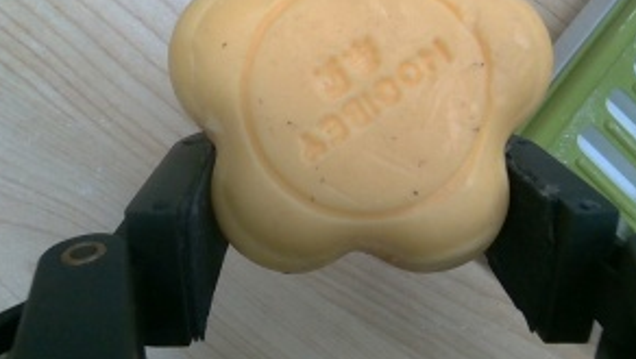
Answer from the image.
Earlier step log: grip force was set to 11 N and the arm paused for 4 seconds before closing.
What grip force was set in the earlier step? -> The grip force was set to 11 N.
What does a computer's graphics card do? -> A graphics card processes and produces the images that a computer shows on its display.
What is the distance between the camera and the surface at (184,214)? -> 7.0 cm
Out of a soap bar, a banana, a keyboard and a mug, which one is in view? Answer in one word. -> Soap
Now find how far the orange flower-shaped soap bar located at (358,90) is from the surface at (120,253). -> 4.2 cm
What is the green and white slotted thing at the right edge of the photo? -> It looks like part of a green plastic tray or dish with white raised slats, though only a corner of it is in view.
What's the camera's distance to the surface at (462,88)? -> 7.2 cm
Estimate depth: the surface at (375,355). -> 16.7 cm
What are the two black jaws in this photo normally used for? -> They are used for gripping and holding objects so the robot can pick them up and move them.
